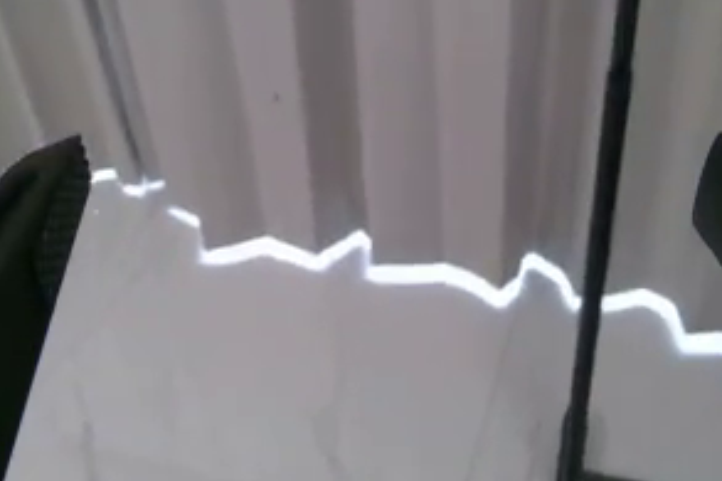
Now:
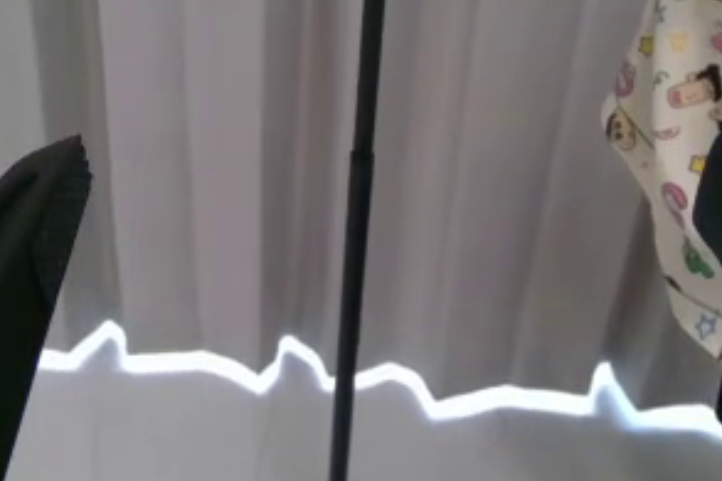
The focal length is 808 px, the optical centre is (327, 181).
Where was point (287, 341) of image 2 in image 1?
[531, 258]
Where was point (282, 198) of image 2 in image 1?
[527, 117]
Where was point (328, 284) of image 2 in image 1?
[575, 207]
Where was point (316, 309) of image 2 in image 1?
[564, 228]
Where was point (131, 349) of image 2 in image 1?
[375, 258]
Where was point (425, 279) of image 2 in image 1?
[683, 206]
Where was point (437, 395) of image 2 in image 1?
[690, 329]
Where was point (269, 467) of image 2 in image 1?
[507, 387]
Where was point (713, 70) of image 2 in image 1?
out of view
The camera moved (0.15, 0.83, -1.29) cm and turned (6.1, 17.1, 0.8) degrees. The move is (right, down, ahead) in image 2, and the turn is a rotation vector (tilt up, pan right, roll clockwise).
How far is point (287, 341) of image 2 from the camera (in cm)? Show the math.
Same point in image 1: (531, 258)
Lens distortion: small
Corrected for the turn = (531, 258) rotated by (-6.1, -17.1, -0.8) degrees = (288, 342)
Parallax in x = 288 - 287 = 1 px, too small to triangulate
Depth ≈ 155.4 cm
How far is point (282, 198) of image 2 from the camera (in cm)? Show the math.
Same point in image 1: (527, 117)
Lens distortion: small
Corrected for the turn = (527, 117) rotated by (-6.1, -17.1, -0.8) degrees = (281, 203)
Parallax in y = 203 - 198 = 5 px, too small to triangulate
Depth ≈ 138.9 cm
